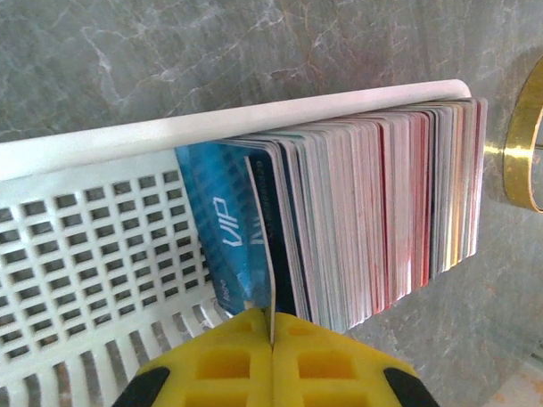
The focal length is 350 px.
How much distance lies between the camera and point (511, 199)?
1.071 feet

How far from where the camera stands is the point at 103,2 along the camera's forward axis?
11.5cm

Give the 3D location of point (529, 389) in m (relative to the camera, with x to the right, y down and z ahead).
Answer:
(0.405, 0.292, 0.542)

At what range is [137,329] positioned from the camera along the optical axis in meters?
0.151

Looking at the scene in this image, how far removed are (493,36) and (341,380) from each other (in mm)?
278

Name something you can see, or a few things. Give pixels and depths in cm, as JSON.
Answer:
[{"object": "white slotted tray", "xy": [94, 247], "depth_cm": 13.1}, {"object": "blue card marked VIP", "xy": [214, 228], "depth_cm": 13.6}]

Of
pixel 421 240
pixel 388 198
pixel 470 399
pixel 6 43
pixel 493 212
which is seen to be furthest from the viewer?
pixel 470 399

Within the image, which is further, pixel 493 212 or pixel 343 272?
pixel 493 212

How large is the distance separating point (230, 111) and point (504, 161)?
29.3 centimetres

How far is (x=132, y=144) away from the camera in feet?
0.305

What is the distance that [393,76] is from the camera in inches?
7.82

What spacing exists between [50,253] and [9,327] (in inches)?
1.17

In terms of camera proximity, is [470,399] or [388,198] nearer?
[388,198]

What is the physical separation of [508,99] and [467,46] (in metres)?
0.081

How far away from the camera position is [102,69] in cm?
12.0

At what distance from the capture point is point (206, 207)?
0.447 ft

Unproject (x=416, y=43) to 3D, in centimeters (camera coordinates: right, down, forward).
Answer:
(8.6, -9.5, 20.2)

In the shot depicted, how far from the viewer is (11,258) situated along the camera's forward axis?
0.386 ft
